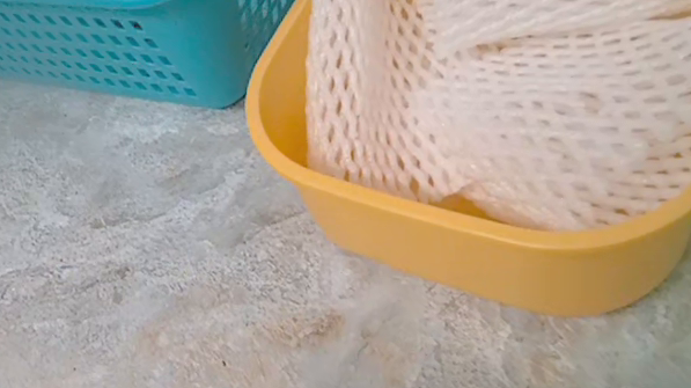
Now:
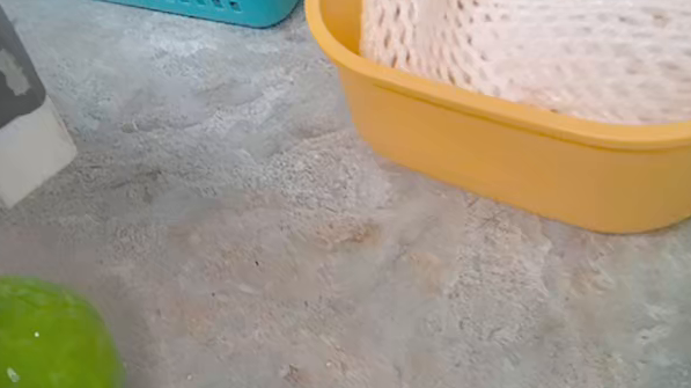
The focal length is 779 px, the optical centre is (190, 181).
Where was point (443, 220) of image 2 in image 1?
[404, 307]
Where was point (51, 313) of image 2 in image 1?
moved
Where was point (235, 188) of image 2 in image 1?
[201, 283]
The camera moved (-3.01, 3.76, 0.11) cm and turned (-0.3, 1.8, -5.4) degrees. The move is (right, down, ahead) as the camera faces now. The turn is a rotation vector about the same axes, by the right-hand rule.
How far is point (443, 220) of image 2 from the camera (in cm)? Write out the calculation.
In image 1: (404, 307)
Lens distortion: small, but non-square pixels can throw off triangulation
Estimated depth ≈ 30.9 cm
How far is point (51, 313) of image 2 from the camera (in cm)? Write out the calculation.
In image 1: it moved, so can't triangulate
Estimated depth ≈ 26.6 cm
